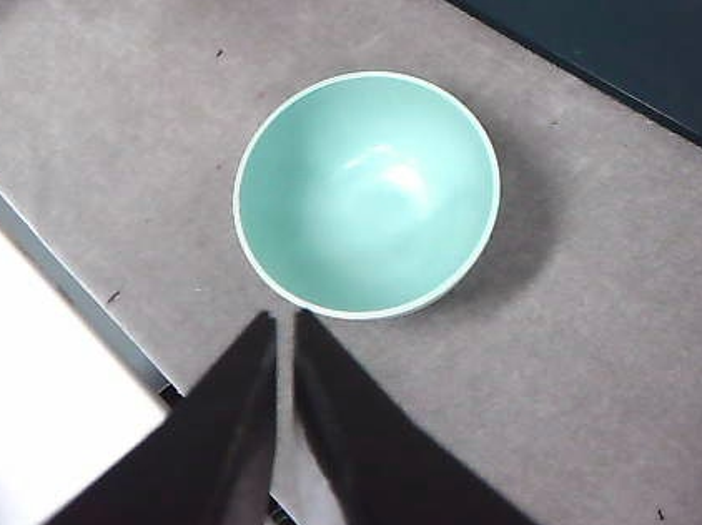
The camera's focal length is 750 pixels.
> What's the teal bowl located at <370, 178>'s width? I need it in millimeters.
Approx. 119 mm.
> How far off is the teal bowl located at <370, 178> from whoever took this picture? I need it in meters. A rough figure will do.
Approx. 0.39 m.
